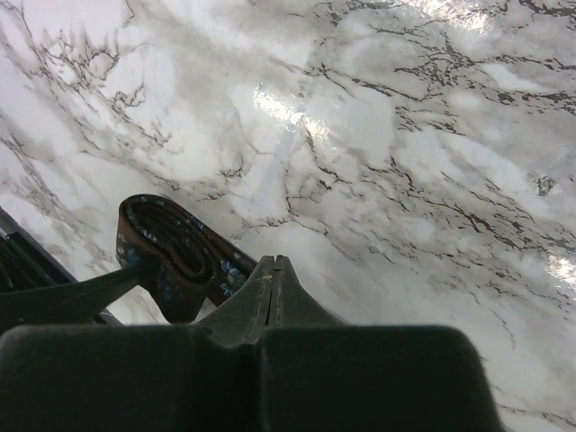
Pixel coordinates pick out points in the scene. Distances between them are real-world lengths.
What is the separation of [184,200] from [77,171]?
112 millimetres

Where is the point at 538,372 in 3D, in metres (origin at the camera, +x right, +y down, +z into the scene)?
(0.102, 0.063, 0.143)

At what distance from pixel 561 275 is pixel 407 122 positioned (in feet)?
0.260

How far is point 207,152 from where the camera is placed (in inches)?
7.62

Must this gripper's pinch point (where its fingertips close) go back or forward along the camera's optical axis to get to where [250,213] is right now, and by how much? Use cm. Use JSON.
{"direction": "forward", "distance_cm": 4.4}

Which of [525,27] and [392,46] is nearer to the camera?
[525,27]

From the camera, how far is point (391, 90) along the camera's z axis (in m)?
0.135

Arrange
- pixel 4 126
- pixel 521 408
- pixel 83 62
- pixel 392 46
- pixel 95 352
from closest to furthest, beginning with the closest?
pixel 95 352
pixel 392 46
pixel 521 408
pixel 83 62
pixel 4 126

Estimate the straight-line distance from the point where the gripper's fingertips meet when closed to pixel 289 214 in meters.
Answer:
0.038

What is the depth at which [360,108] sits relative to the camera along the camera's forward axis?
144 mm

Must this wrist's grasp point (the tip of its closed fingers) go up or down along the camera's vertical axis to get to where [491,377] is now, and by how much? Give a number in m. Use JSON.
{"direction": "down", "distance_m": 0.051}

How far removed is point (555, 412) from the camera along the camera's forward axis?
0.146 meters

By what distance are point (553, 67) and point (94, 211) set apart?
0.953 ft

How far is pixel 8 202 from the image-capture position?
352mm

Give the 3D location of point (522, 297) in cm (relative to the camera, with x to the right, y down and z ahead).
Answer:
(9.1, 3.1, 13.7)

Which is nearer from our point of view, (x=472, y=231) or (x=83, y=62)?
(x=472, y=231)

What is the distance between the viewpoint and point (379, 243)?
0.160m

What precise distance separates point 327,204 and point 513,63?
0.089 metres

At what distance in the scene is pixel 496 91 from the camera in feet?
0.389

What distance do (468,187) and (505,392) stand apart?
95 millimetres

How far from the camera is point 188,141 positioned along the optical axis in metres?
0.198

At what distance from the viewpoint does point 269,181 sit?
17.9 centimetres

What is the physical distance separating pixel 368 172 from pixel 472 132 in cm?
4.2

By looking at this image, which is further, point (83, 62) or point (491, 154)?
point (83, 62)

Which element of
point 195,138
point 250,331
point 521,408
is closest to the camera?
point 250,331

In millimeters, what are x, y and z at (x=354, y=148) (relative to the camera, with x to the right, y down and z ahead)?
(27, -30, 151)

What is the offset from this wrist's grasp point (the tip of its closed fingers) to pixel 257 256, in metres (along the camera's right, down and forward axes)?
(-0.012, 0.002, 0.052)
